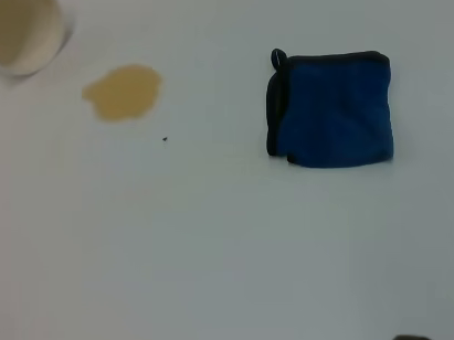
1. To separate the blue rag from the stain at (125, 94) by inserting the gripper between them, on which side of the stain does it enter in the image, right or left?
Right
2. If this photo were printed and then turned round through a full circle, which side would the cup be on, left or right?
Left
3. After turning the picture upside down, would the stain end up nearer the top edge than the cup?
Yes
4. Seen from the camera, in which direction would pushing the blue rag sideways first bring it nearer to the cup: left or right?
Left
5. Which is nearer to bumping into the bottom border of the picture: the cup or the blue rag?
The blue rag
